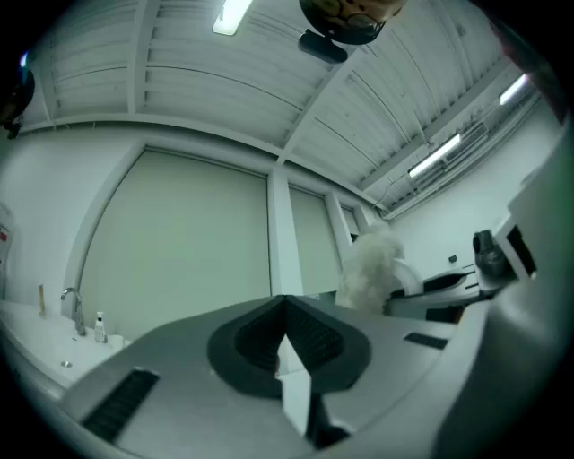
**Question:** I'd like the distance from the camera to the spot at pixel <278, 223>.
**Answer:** 1.266 metres

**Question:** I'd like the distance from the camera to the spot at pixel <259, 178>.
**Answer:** 1.603 metres

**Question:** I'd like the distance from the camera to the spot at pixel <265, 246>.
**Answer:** 1.259 metres

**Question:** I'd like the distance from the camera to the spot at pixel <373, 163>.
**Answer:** 1.898 metres

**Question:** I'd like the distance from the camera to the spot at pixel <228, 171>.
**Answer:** 1.397 metres

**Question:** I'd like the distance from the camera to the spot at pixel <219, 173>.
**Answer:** 1.323 metres

